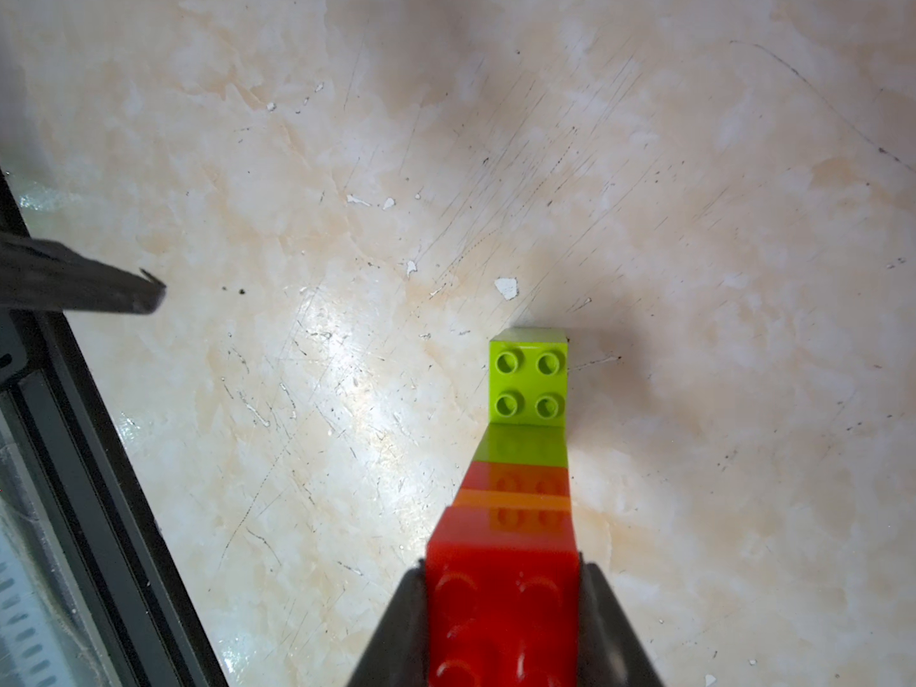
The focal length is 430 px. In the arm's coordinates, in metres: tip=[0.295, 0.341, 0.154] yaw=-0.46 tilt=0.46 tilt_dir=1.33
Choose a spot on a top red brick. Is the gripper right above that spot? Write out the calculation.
Top red brick: at (502, 625)
Going straight down, the gripper lands at: (499, 591)
Offset right in the image ≈ 0.002 m
Offset up in the image ≈ -0.001 m
Image right, in the arm's axes = (cos(yaw), sin(yaw)) = (cos(-0.46), sin(-0.46)) = (0.896, -0.444)
Image up, in the arm's axes = (-sin(yaw), cos(yaw)) = (0.444, 0.896)
Move = offset right × image right + offset up × image up = 0.002 × (0.896, -0.444) + (-0.001) × (0.444, 0.896) = (0.001, -0.002) m
Goal = tip + move = (0.295, 0.341) + (0.001, -0.002) = (0.296, 0.339) m
Distance to move = √(0.001² + (-0.002)²) = 0.002 m
Lined up (within 0.02 m)? 0.002 < 0.02, so yes
